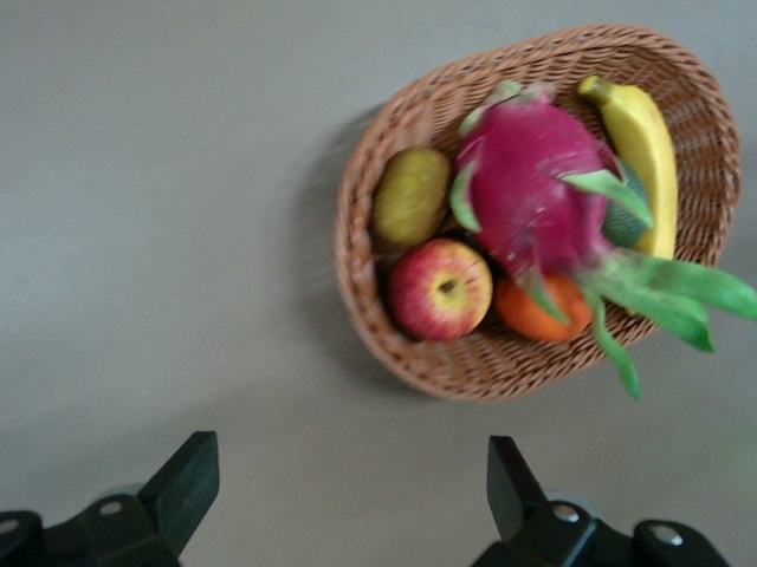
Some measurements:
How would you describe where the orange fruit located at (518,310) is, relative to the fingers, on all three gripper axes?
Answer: 4.4 inches to the right, 1.2 inches up, 7.0 inches forward
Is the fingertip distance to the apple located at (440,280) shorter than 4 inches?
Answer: No
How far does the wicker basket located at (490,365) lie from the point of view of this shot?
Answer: 13.8 inches
